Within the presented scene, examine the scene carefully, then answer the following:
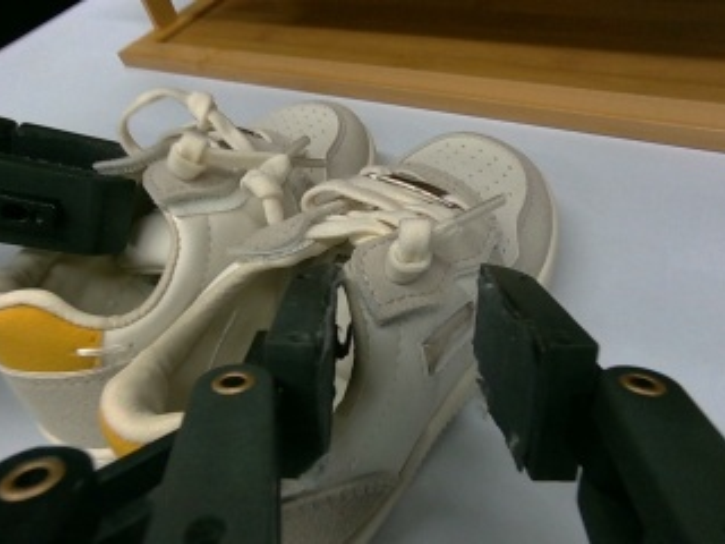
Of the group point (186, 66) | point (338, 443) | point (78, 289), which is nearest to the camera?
point (338, 443)

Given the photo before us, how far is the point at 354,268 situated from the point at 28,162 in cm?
8.1

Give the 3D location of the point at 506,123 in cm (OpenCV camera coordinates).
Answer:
(6.9, -7.1, 23.5)

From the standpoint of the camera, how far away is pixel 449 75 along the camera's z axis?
0.835ft

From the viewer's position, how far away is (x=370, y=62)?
28.6 cm

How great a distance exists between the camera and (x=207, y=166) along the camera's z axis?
13.3 cm

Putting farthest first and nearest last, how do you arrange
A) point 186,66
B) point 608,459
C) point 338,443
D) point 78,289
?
point 186,66, point 78,289, point 338,443, point 608,459

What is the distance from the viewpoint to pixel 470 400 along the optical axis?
148 mm

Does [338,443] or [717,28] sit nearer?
[338,443]

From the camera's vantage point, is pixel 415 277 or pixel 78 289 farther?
pixel 78 289

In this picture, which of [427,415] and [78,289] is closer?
[427,415]

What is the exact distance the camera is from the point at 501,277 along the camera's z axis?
0.310ft

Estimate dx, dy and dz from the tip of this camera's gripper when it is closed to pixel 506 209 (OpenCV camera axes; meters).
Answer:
(0.035, -0.026, 0.039)

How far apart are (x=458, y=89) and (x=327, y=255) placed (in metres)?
0.173

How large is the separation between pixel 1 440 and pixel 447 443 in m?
0.155

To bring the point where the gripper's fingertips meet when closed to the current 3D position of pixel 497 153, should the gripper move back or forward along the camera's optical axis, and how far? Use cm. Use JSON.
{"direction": "forward", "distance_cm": 5.6}

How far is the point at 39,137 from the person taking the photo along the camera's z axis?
16.7 centimetres

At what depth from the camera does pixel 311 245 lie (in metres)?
0.100

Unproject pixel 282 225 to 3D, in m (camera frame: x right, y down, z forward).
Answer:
(-0.017, -0.010, 0.105)

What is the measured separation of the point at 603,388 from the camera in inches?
2.69

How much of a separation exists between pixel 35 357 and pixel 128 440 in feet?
0.176

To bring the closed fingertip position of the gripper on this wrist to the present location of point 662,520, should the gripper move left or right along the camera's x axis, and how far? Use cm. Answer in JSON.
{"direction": "right", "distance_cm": 2.1}

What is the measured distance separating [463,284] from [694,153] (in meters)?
0.156

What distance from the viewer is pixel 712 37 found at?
0.793ft

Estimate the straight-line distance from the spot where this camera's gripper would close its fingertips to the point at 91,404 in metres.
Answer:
0.079

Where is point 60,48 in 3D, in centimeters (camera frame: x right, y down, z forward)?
(-24.8, -18.3, 40.1)

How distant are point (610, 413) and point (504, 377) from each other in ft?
0.070
